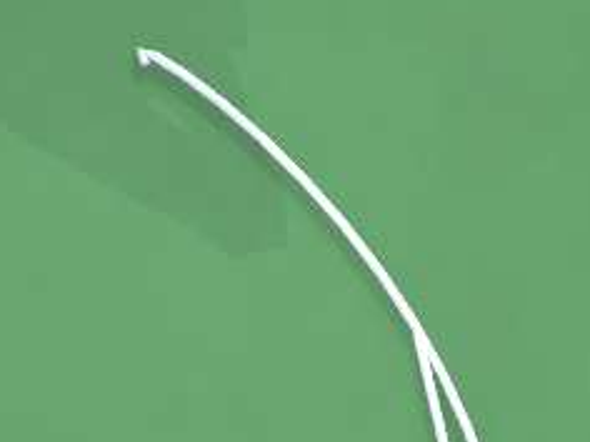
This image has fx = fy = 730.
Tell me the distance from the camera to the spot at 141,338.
0.25 metres
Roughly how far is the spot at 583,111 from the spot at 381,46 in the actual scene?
0.09 metres
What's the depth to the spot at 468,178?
0.27 metres
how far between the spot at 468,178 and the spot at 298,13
0.09 metres
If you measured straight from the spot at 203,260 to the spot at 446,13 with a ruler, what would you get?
0.13 metres
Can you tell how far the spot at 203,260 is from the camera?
0.25 metres
